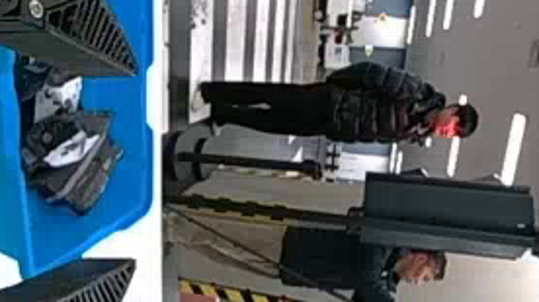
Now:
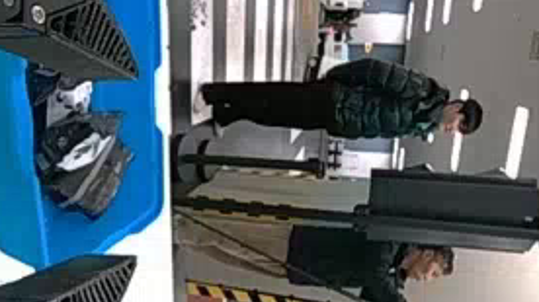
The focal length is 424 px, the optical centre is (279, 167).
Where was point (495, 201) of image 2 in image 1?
[487, 207]
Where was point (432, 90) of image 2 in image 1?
[428, 93]
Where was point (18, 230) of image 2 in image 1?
[3, 223]
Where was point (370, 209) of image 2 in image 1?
[363, 212]
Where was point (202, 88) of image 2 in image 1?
[200, 86]
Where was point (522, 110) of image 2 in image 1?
[520, 117]
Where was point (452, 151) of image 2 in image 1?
[449, 154]
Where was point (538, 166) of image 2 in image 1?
[534, 174]
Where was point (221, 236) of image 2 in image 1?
[215, 235]
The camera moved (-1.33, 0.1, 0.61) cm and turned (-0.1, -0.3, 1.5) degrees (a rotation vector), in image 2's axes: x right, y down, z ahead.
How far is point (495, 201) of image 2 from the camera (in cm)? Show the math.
In image 1: (487, 207)
Lens distortion: small
Without the rotation = (487, 207) rotated by (0.1, 0.3, -1.5) degrees = (491, 201)
Parallax in x = 491 - 495 = -4 px, too small to triangulate
Depth ≈ 180.9 cm
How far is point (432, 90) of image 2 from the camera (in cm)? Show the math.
In image 1: (428, 93)
Lens distortion: small
Without the rotation = (428, 93) rotated by (0.1, 0.3, -1.5) degrees = (429, 88)
Parallax in x = 429 - 432 = -3 px, too small to triangulate
Depth ≈ 279.1 cm
